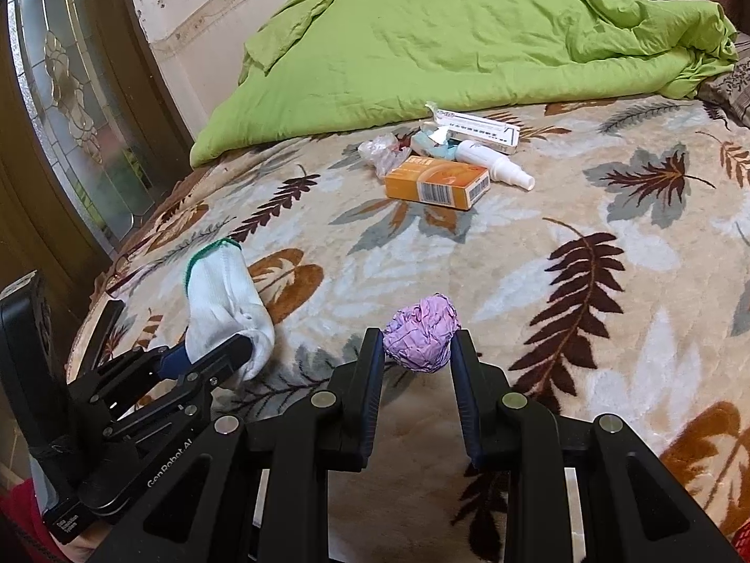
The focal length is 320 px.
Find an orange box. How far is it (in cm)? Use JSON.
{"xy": [436, 186], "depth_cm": 30.4}
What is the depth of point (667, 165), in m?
0.261
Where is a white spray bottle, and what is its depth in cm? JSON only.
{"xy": [493, 164], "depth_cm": 31.3}
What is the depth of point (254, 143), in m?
0.642
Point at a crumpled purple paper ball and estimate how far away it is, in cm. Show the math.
Location: (420, 333)
Endpoints: (407, 307), (438, 370)
Span in pixels = √((438 - 407)² + (370 - 307)²) = 70 px
Real span ≈ 2.8 cm
Distance = focal length × real span / span in pixels = 320 × 2.8 / 70 = 12.8 cm
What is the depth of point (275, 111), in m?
0.590
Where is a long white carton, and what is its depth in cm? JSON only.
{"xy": [483, 128], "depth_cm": 36.0}
